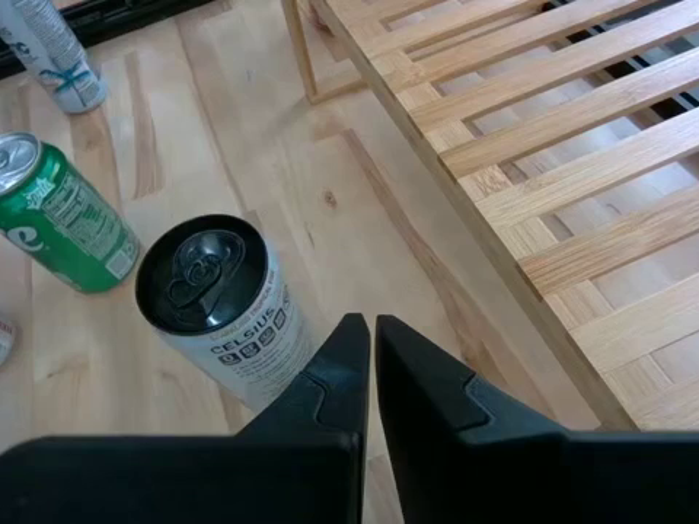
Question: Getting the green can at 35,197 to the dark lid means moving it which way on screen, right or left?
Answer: Right

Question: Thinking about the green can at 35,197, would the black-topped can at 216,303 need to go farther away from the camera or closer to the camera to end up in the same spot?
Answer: Farther

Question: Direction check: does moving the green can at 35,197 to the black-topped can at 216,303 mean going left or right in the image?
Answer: Right

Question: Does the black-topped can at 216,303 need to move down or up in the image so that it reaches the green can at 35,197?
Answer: Up

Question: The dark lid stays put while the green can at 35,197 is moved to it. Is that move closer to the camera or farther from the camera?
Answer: Closer

